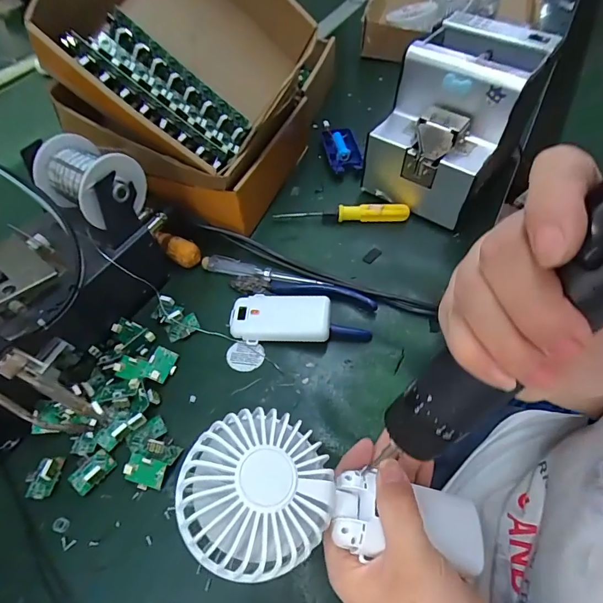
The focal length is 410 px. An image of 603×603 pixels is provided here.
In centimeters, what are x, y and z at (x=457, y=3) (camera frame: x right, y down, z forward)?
(30.3, -57.8, 78.9)

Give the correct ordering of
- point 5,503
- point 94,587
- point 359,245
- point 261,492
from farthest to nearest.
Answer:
point 359,245 > point 5,503 > point 94,587 > point 261,492

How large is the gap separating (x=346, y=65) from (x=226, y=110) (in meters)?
0.363

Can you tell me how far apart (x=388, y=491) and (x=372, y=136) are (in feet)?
1.169

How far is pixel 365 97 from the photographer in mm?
654

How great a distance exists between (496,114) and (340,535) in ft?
1.319

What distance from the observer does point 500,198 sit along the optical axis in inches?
23.06

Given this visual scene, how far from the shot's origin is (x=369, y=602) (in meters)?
0.218

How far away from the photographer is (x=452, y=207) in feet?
1.446

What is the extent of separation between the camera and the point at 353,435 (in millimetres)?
333

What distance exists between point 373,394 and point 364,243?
181 millimetres

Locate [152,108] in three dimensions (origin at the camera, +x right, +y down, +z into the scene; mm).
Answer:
(-138, -178, 375)

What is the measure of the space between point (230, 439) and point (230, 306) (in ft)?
0.649

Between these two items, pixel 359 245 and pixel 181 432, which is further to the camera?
pixel 359 245

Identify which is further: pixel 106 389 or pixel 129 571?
pixel 106 389

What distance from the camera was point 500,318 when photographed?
156 millimetres

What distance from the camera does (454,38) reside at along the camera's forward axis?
1.509 ft

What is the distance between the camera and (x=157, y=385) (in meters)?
0.356

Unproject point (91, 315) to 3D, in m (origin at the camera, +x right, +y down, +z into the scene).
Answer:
(-0.196, 0.013, 0.380)

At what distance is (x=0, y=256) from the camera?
33.5 centimetres

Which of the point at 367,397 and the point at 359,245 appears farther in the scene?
the point at 359,245

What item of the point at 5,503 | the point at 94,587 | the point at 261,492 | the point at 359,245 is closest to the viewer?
the point at 261,492

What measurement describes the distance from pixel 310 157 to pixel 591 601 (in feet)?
1.666
